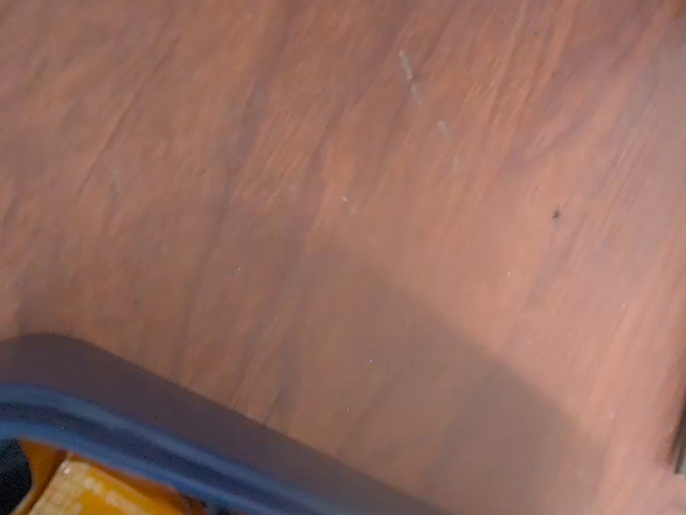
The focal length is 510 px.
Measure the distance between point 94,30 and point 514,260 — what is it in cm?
12.3

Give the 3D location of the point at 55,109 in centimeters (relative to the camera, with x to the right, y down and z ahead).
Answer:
(-6.0, -2.8, 11.0)

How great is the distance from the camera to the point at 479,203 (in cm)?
15.4

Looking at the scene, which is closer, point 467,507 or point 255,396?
point 255,396

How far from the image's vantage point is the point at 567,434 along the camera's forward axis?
170 millimetres

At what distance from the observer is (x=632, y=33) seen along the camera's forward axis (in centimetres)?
17.7

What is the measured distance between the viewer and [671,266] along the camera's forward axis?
0.616ft

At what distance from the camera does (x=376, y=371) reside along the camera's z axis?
0.460 feet

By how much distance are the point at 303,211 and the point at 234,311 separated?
0.096 feet

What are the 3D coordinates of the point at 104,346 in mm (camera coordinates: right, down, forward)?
(-54, 19, 112)

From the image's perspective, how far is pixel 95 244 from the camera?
0.113 m

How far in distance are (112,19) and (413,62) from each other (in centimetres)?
7.4

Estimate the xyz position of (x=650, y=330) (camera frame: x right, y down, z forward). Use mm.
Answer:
(111, 26, 185)

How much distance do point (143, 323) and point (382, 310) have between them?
62 millimetres

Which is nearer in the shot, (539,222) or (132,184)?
(132,184)

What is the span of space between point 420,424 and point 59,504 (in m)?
0.095

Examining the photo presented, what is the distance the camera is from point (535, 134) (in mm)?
162

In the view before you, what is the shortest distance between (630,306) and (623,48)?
0.078 metres

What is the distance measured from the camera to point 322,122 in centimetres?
13.4

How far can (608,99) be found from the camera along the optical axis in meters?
0.173
